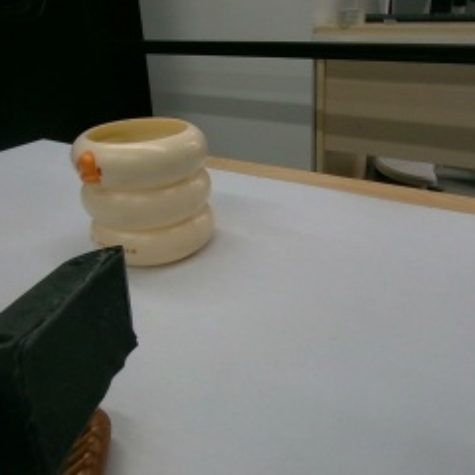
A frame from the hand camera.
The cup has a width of 4 in.
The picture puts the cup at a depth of 12 in.
